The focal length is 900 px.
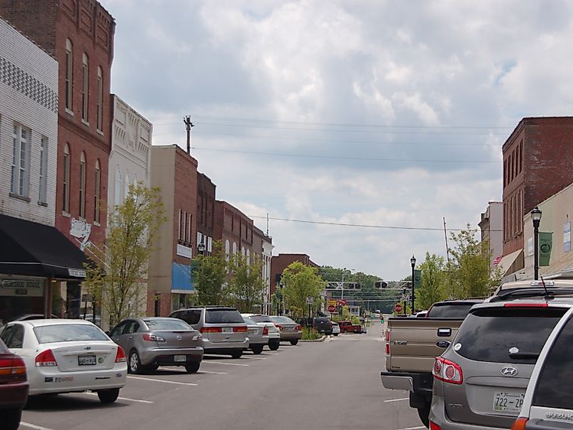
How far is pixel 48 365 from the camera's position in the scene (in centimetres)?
1518

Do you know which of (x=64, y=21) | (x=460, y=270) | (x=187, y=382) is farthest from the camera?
(x=460, y=270)

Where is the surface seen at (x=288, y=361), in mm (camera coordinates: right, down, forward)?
(51, 4900, 30156)

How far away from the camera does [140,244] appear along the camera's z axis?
30662mm

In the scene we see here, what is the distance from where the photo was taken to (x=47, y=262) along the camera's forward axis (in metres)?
25.7

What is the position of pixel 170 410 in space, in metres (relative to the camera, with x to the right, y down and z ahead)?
(-1.98, 3.36, 15.49)

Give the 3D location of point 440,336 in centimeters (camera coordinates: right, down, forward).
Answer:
(233, 184, 1365)

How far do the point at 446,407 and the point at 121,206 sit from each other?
2305cm

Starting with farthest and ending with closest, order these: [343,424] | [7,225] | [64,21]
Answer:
[64,21], [7,225], [343,424]

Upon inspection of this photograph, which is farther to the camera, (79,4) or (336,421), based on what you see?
(79,4)

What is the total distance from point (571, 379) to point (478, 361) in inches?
149

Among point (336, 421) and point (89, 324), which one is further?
point (89, 324)

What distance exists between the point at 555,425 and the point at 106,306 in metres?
25.9

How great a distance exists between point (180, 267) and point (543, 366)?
47.4 metres

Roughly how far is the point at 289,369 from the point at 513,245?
33047mm

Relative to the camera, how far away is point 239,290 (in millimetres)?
52668

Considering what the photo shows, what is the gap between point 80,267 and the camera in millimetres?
29216

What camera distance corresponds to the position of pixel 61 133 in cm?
3153

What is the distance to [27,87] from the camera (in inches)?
1107

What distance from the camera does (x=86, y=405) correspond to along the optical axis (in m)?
16.3

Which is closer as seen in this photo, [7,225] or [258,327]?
[7,225]

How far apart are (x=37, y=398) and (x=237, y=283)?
35.7 m

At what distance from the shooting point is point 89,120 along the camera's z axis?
1372 inches
